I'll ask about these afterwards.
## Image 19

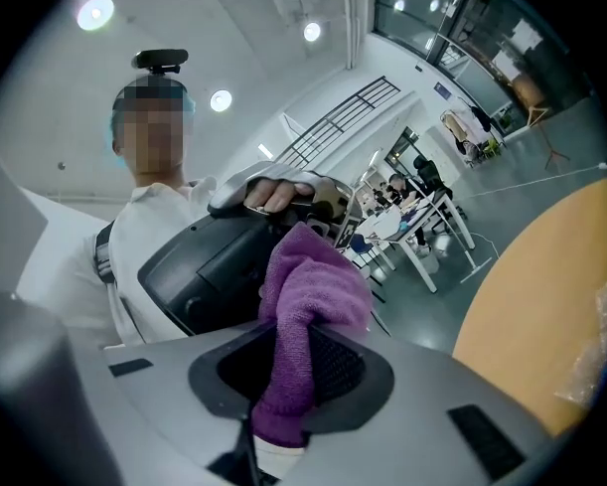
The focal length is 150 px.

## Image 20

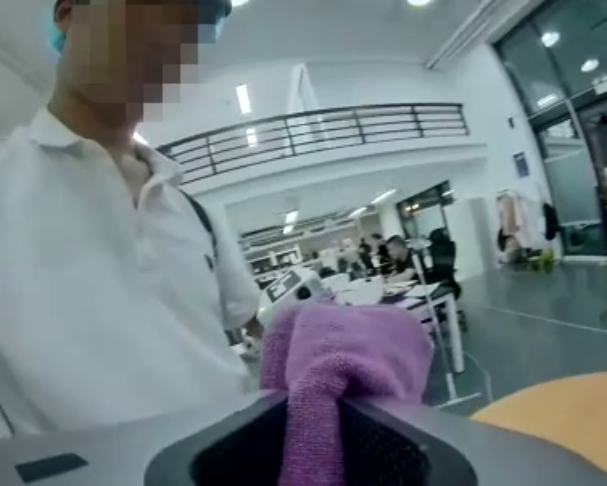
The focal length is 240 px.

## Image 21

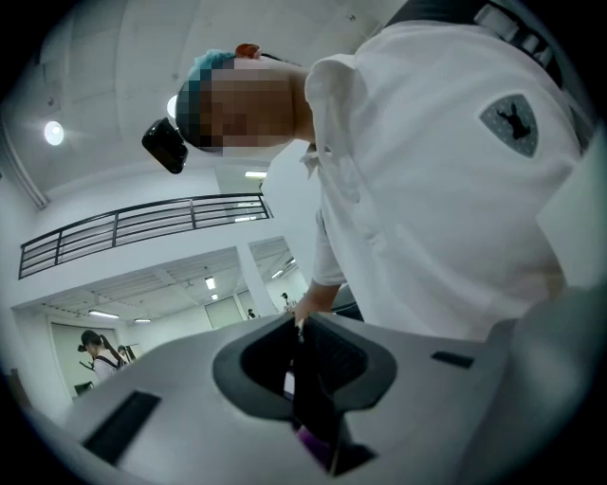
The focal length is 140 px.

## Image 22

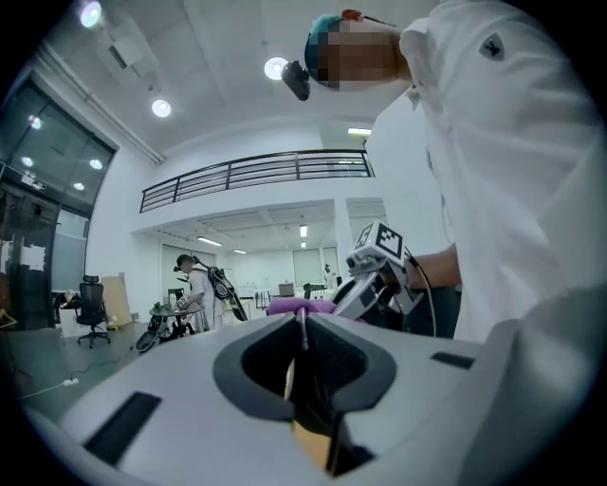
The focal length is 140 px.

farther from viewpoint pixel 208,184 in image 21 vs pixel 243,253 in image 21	Pixel 208,184 in image 21
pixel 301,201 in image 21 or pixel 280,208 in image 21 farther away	Pixel 280,208 in image 21
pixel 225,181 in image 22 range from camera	265 cm
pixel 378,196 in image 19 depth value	287 cm
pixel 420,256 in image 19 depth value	153 cm
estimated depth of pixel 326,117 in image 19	343 cm
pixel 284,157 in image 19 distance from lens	410 cm
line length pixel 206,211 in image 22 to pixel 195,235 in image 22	169 cm
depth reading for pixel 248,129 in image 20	407 cm
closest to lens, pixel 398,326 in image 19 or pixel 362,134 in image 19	Pixel 398,326 in image 19
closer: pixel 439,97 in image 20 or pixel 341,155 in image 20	Pixel 341,155 in image 20
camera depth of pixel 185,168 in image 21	268 cm
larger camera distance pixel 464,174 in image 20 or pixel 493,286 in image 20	Pixel 464,174 in image 20
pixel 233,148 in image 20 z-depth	395 cm
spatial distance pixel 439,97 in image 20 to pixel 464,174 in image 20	178 cm
